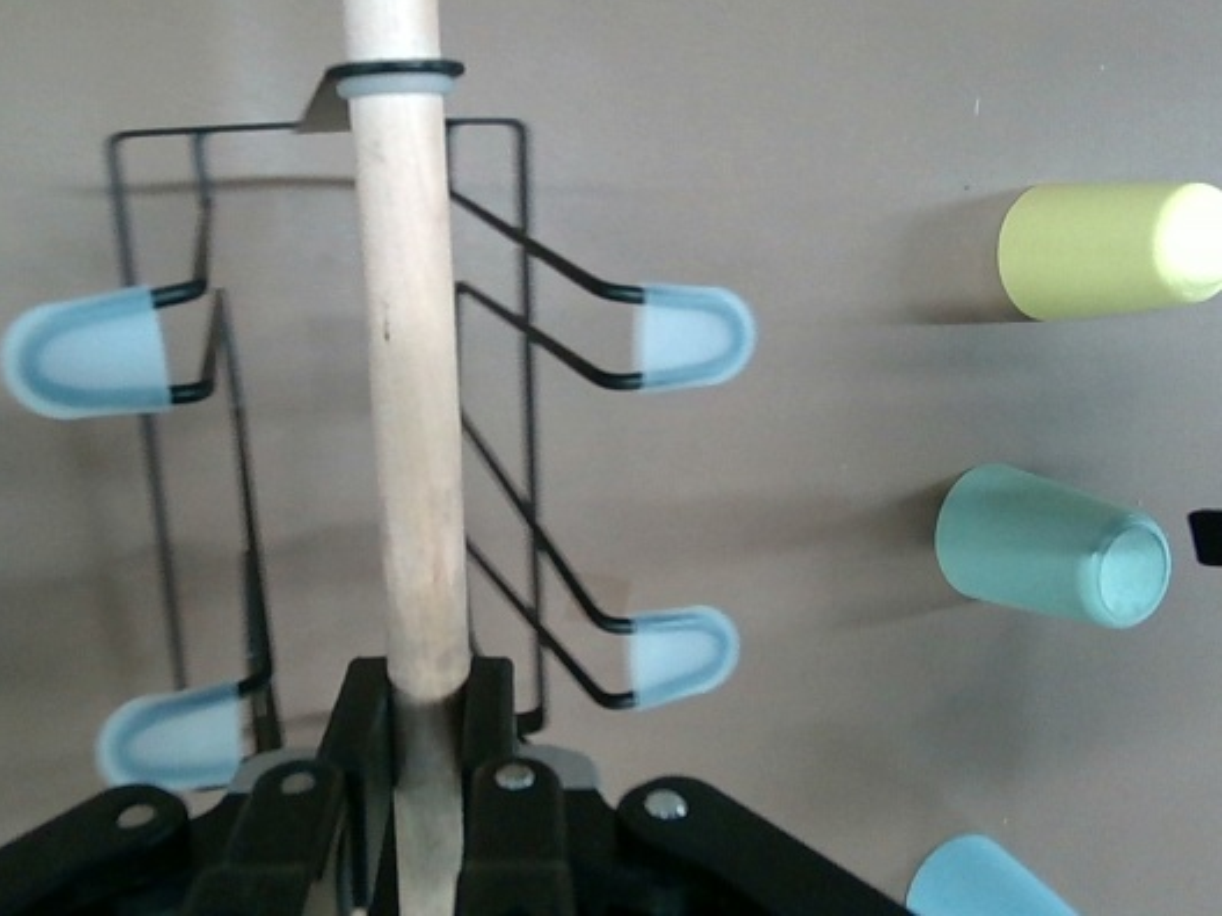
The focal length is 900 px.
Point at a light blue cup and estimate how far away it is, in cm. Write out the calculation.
Location: (1023, 543)
Edge pixels: (1038, 611), (1069, 487)
Size in pixels = √((1069 − 1038)² + (611 − 487)²) = 128 px
Real size ≈ 6.3 cm
Distance = focal length × real size ÷ size in pixels = 900 × 6.3 ÷ 128 = 44.3 cm
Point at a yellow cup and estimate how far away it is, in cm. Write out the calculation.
Location: (1090, 249)
Edge pixels: (1109, 184), (1109, 314)
Size in pixels = 314 − 184 = 130 px
Real size ≈ 6.4 cm
Distance = focal length × real size ÷ size in pixels = 900 × 6.4 ÷ 130 = 44.3 cm
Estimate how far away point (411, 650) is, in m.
0.144
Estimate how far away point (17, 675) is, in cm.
35.1
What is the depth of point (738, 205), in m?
0.434
